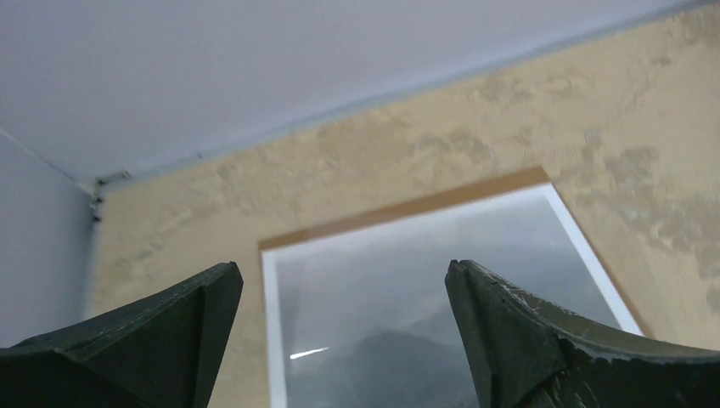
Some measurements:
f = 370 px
the spot at (x=188, y=223) distance from viewpoint: 15.7 inches
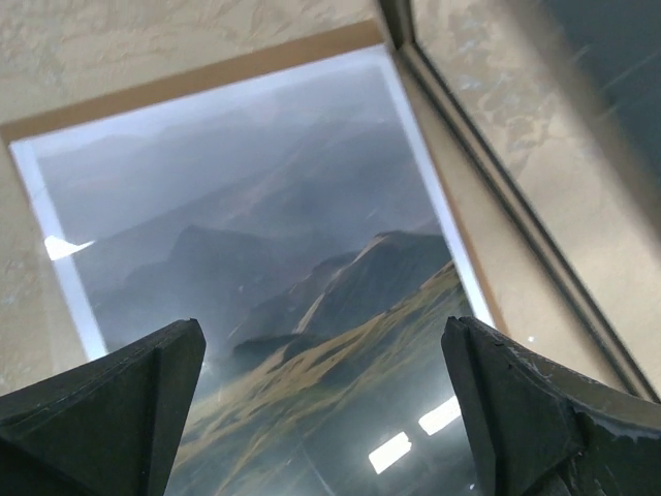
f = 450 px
the spot at (x=99, y=214) distance from viewpoint: 12.9 inches
